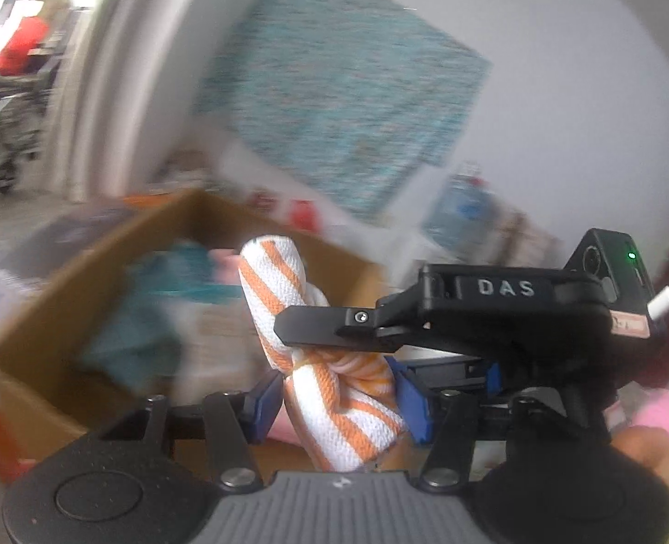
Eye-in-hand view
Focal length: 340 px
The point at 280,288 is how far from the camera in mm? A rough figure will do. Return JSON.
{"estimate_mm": 158}
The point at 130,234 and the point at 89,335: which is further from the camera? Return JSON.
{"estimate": "point at 130,234"}
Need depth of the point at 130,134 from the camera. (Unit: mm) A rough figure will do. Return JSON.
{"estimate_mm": 1168}
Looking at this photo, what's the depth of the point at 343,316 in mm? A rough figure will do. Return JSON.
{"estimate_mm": 136}
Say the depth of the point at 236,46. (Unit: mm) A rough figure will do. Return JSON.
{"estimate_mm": 1520}
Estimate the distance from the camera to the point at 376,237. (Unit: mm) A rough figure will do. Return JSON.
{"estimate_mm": 2018}
